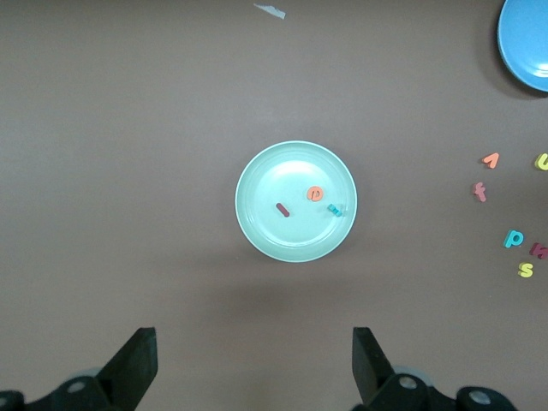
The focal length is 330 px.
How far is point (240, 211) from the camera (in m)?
0.54
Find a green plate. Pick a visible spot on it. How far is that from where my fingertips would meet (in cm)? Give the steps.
Where the fingertips would meet: at (255, 334), depth ≈ 16.4 cm
Green plate: at (280, 175), depth ≈ 55.1 cm
Ahead = object depth - fingertip depth = 55.1 - 16.4 = 38.7 cm
Right of the fingertips ≈ 1.7 cm
Down from the fingertips ≈ -11.8 cm
Distance = sqrt(ahead^2 + right^2 + down^2) = sqrt(38.7^2 + 1.7^2 + (-11.8)^2) = 40.5 cm
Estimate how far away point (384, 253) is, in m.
0.57
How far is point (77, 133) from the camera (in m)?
0.55
